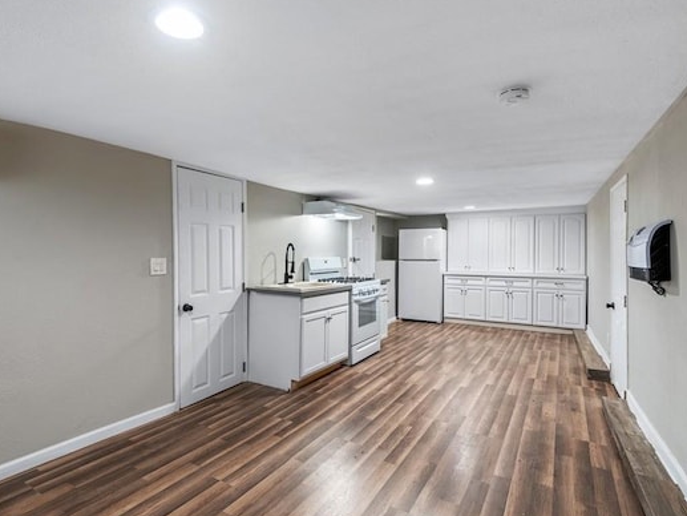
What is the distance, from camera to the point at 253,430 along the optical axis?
2887 millimetres

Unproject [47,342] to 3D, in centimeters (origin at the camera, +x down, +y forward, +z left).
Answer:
(55, 240, 194)

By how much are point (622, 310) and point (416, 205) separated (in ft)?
11.1

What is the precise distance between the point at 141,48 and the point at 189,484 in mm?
2268

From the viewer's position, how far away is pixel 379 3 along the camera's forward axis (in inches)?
47.5

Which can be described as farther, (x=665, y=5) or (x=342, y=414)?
(x=342, y=414)

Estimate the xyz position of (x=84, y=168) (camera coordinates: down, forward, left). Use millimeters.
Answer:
(-626, 2587, 1814)

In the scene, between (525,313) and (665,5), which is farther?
(525,313)

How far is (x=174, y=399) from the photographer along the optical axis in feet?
10.6

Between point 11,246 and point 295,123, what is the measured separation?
1.90 meters

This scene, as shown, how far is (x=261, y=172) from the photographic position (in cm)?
365

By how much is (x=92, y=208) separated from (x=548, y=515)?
11.0 feet

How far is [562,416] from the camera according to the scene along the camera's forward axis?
3.17 metres

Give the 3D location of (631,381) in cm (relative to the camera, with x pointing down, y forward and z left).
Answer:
(99, 310, -231)

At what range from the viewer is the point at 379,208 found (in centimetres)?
662

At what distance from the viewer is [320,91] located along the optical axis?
1.86 m

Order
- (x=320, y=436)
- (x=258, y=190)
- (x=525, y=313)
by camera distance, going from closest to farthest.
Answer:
(x=320, y=436) < (x=258, y=190) < (x=525, y=313)

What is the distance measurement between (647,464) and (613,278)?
2.06 meters

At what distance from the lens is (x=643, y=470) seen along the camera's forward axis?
2176 mm

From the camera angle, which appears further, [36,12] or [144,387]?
[144,387]

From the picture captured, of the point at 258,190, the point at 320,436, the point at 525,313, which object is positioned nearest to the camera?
the point at 320,436

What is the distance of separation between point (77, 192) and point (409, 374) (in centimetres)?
356

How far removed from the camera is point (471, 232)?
737cm
